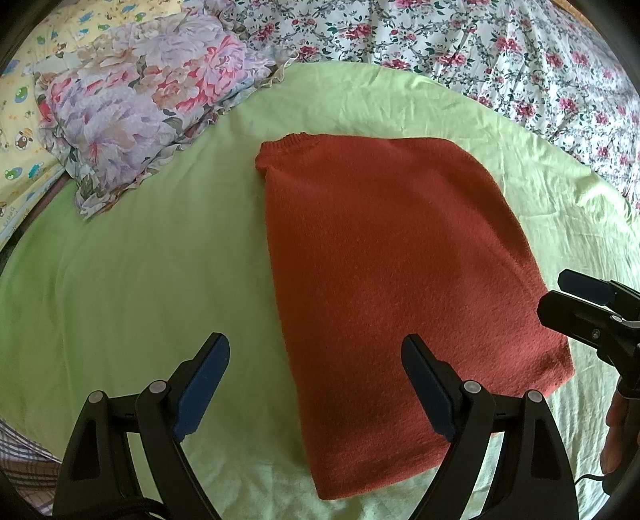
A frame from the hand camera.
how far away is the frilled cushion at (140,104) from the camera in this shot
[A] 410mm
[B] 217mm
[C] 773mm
B
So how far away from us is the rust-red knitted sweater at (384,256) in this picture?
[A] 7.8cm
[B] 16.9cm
B
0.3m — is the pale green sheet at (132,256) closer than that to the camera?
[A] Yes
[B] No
A
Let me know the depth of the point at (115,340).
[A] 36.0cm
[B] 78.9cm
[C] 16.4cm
C
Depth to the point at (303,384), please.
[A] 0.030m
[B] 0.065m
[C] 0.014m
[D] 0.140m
D
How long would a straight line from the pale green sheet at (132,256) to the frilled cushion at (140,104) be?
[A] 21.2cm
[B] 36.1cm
A
